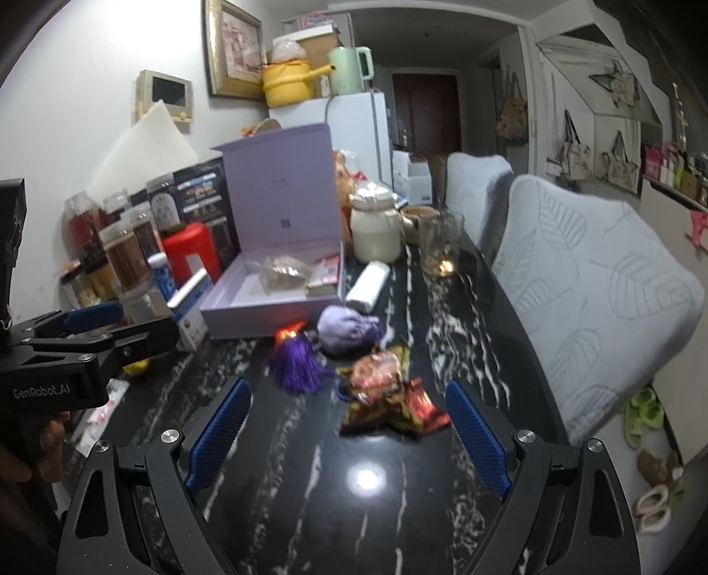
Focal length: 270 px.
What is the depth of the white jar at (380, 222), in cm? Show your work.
Actual span ≈ 9.4 cm
Edges: (350, 224), (399, 222)
Span in pixels = √((399 − 350)² + (224 − 222)²) = 49 px
Distance = focal length × actual span / span in pixels = 270 × 9.4 / 49 = 51.8 cm
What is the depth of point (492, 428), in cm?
7.6
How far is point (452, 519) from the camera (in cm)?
16.6
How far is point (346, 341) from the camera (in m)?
0.340
